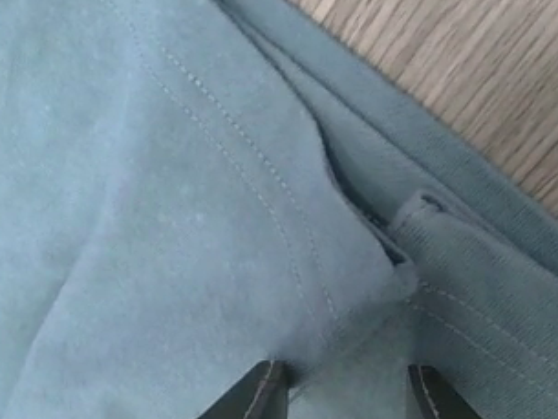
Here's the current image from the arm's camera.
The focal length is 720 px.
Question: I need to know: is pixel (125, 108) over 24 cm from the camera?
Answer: No

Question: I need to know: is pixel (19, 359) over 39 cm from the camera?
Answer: No

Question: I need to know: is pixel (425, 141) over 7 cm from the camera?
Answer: Yes

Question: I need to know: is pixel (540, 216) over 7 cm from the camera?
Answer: Yes

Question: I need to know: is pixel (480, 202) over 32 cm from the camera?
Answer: No

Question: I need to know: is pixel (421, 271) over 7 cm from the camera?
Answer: Yes

